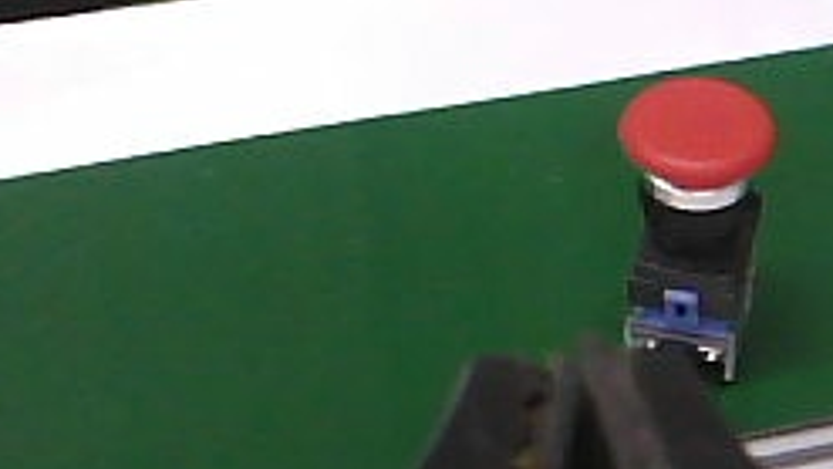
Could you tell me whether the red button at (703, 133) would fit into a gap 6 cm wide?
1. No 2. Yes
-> 2
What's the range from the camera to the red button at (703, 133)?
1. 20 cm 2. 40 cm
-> 2
